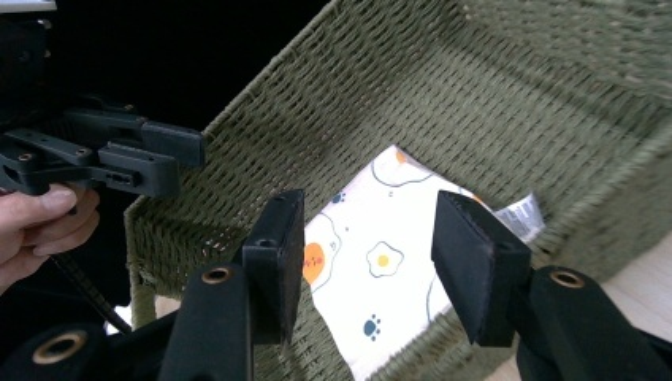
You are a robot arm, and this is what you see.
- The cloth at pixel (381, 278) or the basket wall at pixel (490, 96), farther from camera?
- The basket wall is more distant.
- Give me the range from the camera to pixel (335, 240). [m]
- That's 0.306 m.
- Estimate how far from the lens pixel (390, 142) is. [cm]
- About 34.3 cm.
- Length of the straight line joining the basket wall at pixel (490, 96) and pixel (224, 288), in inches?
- Roughly 12.1 in in a straight line.
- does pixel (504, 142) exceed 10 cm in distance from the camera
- yes
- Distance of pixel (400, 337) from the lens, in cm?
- About 23.6 cm from the camera.
